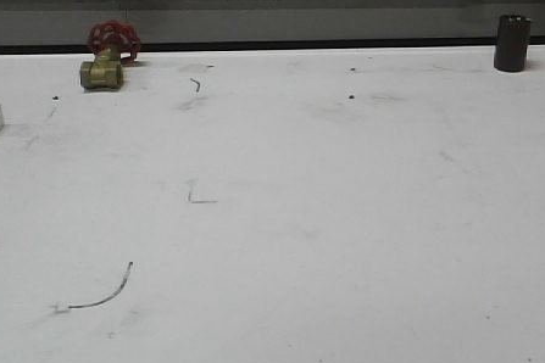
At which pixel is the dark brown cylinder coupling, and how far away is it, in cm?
(511, 45), 57.8 cm
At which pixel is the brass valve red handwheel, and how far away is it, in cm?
(115, 45), 60.3 cm
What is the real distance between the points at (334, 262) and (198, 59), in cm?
34.9
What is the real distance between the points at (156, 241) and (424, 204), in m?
0.173
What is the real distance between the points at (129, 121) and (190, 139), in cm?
6.5
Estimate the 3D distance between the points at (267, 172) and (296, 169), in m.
0.021
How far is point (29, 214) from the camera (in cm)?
39.3
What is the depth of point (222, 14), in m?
0.652
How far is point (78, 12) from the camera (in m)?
0.656
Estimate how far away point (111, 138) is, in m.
0.488
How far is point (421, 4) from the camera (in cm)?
64.8
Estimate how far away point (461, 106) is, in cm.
52.5
